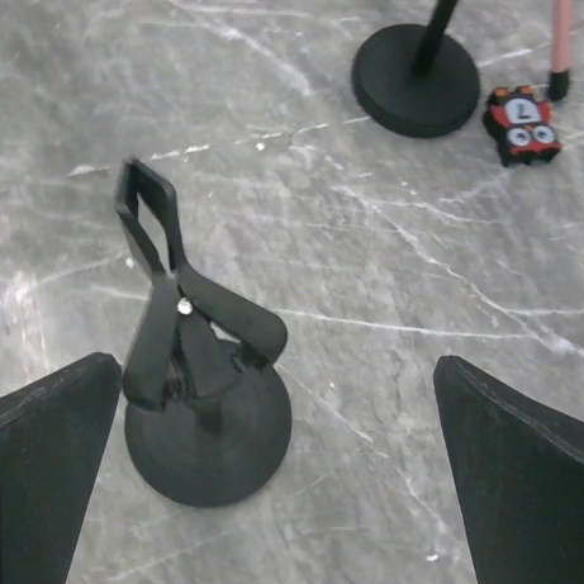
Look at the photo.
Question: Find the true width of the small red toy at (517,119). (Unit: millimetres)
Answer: Approximately 53 mm.

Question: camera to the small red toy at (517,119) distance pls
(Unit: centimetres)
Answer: About 46.6 cm from the camera.

